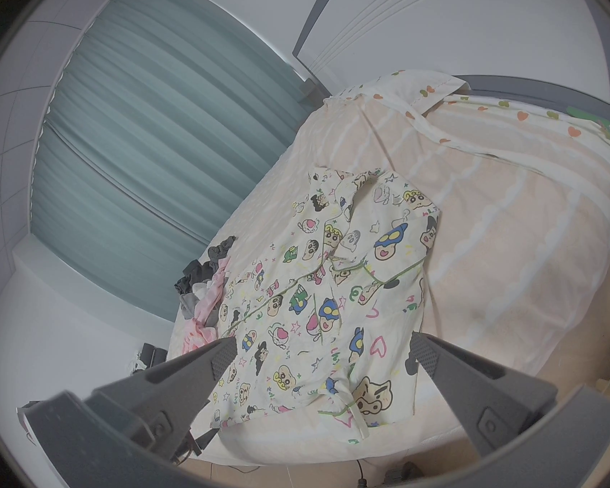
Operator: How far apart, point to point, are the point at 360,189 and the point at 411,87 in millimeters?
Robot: 322 millimeters.
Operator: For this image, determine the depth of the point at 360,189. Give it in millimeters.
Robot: 334 millimeters.
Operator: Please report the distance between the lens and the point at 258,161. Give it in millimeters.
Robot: 1517 millimeters.
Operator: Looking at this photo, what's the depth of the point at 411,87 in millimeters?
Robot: 327 millimeters.
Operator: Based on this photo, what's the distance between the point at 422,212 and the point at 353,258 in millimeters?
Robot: 125 millimeters.
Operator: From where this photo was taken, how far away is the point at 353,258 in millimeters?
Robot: 288 millimeters.
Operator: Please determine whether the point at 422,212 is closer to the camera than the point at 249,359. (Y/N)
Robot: Y.
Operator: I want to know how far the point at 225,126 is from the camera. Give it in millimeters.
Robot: 1296 millimeters.
